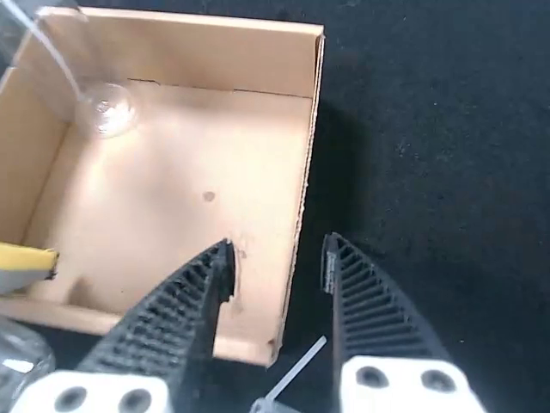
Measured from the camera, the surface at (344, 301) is 0.10 m away.
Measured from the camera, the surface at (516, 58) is 0.22 m away.
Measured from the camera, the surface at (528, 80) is 0.22 m away.
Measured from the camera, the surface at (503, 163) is 0.20 m away.
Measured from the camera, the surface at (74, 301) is 0.20 m away.
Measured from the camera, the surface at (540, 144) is 0.20 m away.
